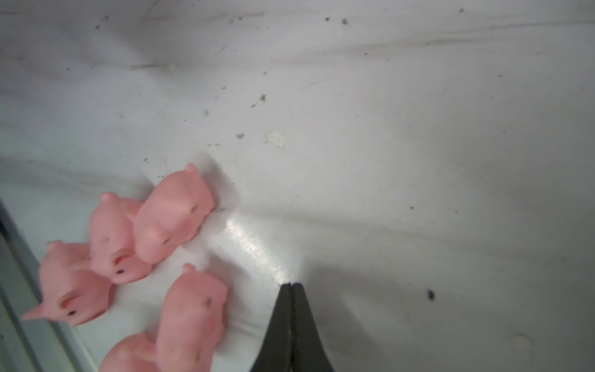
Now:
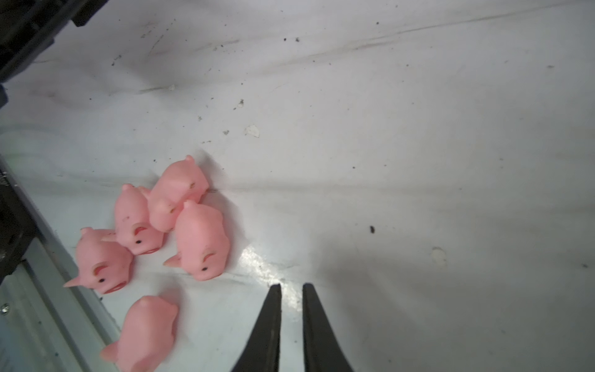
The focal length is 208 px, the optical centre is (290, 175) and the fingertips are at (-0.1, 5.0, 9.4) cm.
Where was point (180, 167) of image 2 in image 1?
[179, 182]
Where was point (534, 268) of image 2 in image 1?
out of view
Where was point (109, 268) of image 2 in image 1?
[82, 298]
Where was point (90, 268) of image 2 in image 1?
[56, 299]
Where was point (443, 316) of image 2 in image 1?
out of view
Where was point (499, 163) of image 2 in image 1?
out of view
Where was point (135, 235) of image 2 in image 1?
[116, 265]
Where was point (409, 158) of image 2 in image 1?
[489, 206]
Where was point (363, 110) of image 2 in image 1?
[430, 131]
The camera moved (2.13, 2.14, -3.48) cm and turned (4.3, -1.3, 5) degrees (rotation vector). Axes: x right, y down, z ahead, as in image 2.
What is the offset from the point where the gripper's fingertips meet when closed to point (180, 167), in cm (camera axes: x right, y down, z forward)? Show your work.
Match in image 1: (179, 182)
Lens distortion: small
Without the rotation = (179, 182) rotated by (-4.3, 1.3, -5) degrees = (186, 207)
Parallax in y = 207 - 167 = 40 px
Pixels from centre = 207 - 175 = 32 px
Depth = (focal length · move down - pixels from centre · move ahead) / parallax = (208 · 2.14 - 32 · (-3.48)) / 40 = (445.12 - (-111.36)) / 40 = 556.48 / 40 = 13.9 cm
Right of the camera = (x - centre x) · depth / focal length = (180 - 290) · 13.9 / 208 = -7.4 cm
Down from the camera = (y - centre y) · depth / focal length = (167 - 175) · 13.9 / 208 = -0.5 cm
From the fingertips = (right, down, depth) - fingertips = (-7.4, -0.5, 13.9) - (-0.1, 5.0, 9.4) = (-7.3, -5.5, 4.5) cm
Between the fingers? no
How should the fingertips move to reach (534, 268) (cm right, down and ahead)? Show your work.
Match in image 1: out of view, so can't triangulate
Estimated depth ≈ 10.1 cm
Right of the camera ≈ 11.9 cm
Down from the camera ≈ 4.2 cm
From the fingertips = (right, down, depth) - fingertips = (11.9, 4.2, 10.1) - (-0.1, 5.0, 9.4) = (12.0, -0.8, 0.7) cm
Between the fingers? no
